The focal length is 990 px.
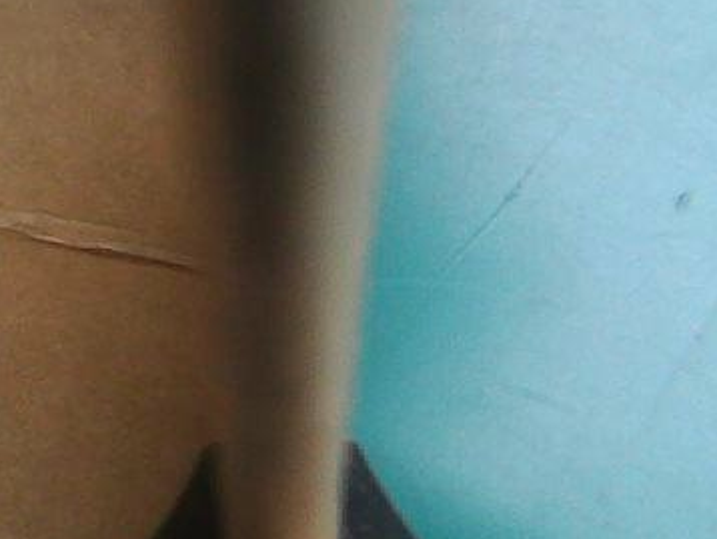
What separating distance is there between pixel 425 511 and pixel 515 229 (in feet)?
0.23

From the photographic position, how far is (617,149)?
227 mm

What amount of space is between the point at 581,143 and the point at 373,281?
5.6 centimetres

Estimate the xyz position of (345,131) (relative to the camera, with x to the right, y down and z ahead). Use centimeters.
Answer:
(-0.3, -3.1, 21.9)

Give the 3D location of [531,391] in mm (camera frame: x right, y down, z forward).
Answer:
(40, 28, 233)

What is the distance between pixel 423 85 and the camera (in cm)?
22.5

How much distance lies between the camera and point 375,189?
22.5cm

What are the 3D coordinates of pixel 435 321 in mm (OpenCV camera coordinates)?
(18, 12, 230)

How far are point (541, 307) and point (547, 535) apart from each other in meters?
0.05

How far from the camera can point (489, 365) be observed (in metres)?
0.23

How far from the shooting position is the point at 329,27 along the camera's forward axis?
0.698ft

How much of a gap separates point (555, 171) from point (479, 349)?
44mm

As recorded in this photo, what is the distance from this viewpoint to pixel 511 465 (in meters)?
0.23

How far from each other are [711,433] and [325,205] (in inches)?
4.04

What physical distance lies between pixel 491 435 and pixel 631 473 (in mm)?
33

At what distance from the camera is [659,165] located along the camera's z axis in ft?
0.75

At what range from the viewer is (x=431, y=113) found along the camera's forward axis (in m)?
0.23

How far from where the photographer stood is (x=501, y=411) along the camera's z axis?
0.23m
